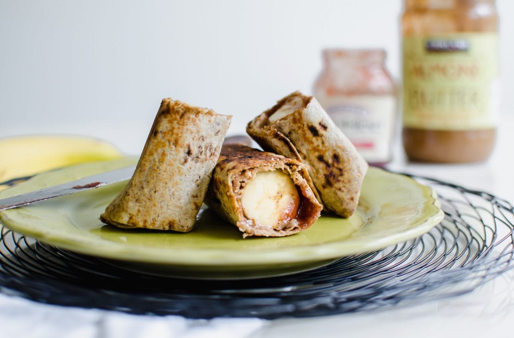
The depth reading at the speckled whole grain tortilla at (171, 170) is 555 mm.
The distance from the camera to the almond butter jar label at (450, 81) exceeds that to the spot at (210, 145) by 287 mm.
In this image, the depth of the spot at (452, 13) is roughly 832 mm.
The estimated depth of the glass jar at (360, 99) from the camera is 835 mm.
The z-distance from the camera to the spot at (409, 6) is 859 mm.
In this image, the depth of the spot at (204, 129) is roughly 558 mm.
